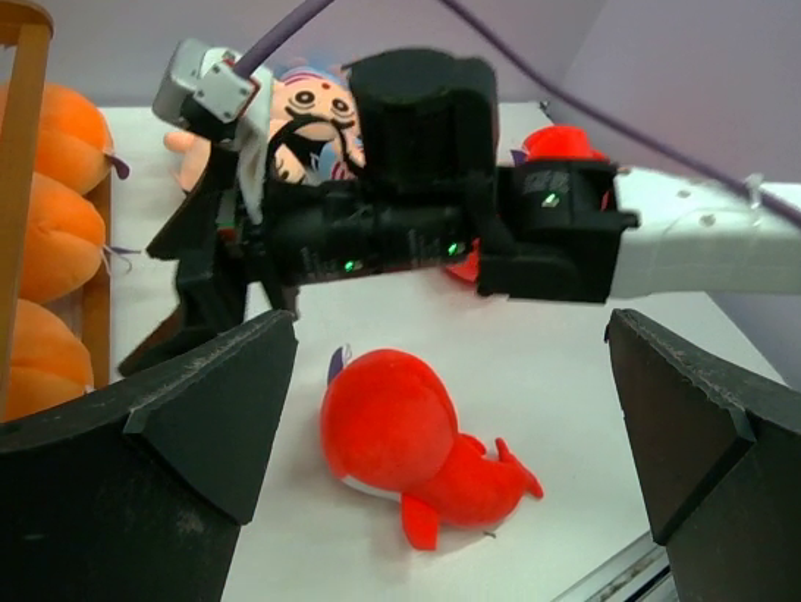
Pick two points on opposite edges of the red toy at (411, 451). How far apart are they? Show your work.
Actual size ≈ 8.9 cm
Edge pixels: (372, 490), (454, 410)
Apparent size = sqrt((454 - 372)^2 + (490 - 410)^2) = 115 px
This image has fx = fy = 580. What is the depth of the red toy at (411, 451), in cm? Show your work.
Distance = focal length * actual size / apparent size = 580 * 8.9 / 115 = 44.9 cm
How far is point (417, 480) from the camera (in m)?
0.451
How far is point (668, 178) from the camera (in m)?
0.328
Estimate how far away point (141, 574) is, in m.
0.083
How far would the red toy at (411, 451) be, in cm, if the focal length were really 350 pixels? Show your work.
Distance = focal length * actual size / apparent size = 350 * 8.9 / 115 = 27.1 cm
